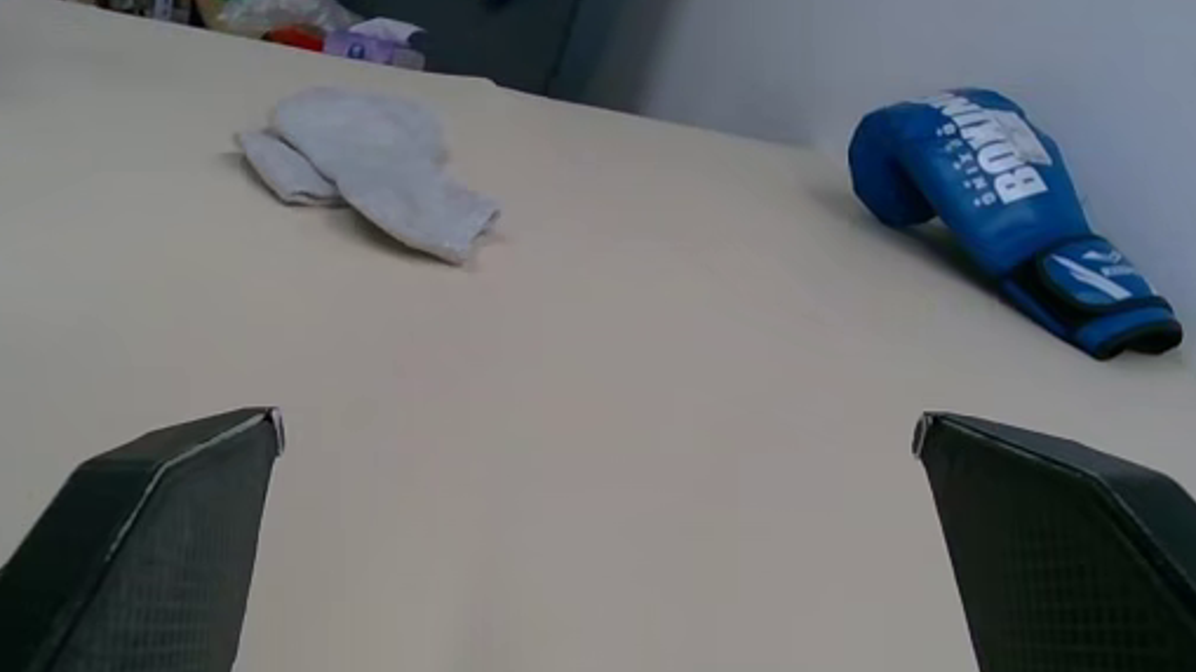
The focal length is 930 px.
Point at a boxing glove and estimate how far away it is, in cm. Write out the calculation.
Location: (962, 158)
Endpoints: (873, 113), (1172, 308)
Apparent size = √((1172 - 873)² + (308 - 113)²) = 357 px
True size ≈ 26.1 cm
Depth = focal length · true size / apparent size = 930 · 26.1 / 357 = 68.0 cm
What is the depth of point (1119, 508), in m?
0.069
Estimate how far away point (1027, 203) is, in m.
0.684
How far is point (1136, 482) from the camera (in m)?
0.072
